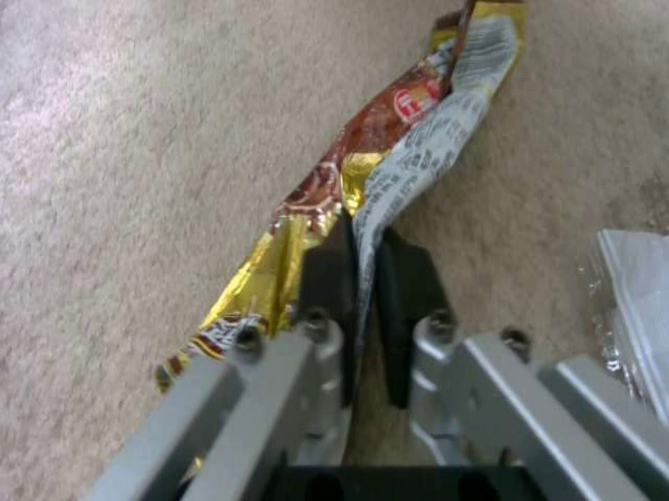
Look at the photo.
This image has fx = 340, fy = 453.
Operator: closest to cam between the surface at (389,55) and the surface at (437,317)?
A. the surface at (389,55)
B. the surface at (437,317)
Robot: B
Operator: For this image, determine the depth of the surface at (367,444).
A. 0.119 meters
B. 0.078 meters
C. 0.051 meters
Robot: A
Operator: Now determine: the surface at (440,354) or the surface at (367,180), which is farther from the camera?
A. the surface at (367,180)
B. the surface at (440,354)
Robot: A
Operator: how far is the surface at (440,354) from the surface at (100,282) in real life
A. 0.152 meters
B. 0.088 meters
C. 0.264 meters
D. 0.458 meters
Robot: A
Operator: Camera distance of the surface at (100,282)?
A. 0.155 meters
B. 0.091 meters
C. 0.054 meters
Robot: A
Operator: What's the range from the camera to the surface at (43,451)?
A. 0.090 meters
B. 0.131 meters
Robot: B
